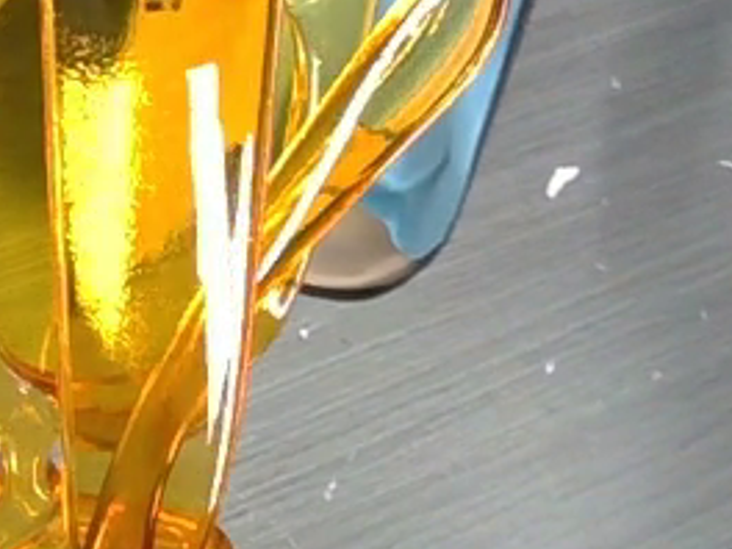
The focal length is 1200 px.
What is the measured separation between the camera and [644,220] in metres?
0.372

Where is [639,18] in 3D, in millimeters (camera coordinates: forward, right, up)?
(334, 66, 63)

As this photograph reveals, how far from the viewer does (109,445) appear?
0.397 ft

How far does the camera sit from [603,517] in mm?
433

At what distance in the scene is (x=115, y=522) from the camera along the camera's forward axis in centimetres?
12.3

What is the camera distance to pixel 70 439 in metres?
0.121

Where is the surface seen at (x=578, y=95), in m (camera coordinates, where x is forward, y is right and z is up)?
(0.334, 0.052, 0.045)

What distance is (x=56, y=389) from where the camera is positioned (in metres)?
0.118

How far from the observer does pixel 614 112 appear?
0.345m

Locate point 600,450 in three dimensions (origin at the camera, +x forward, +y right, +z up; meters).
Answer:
(0.414, 0.075, -0.059)

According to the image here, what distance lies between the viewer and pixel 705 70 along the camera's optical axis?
358mm

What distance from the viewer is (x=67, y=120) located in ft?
0.346
